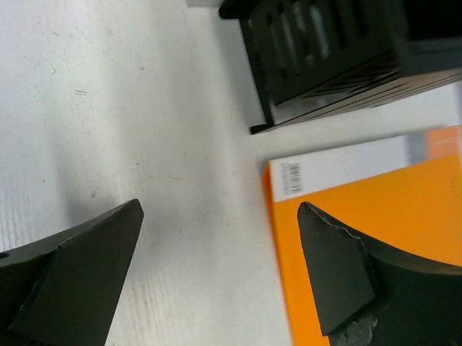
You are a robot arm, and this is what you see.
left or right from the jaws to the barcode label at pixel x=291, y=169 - right
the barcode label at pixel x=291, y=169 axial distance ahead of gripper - 7.2 centimetres
